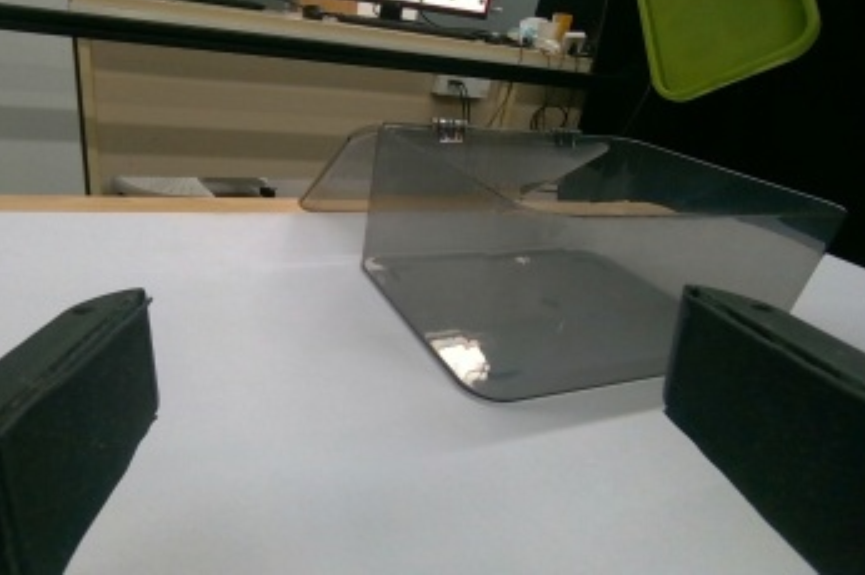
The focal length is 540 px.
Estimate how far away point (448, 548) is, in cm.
18.6
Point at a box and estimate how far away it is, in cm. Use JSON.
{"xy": [601, 303], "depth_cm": 25.1}
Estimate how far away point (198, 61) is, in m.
1.317
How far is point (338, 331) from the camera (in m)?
0.304
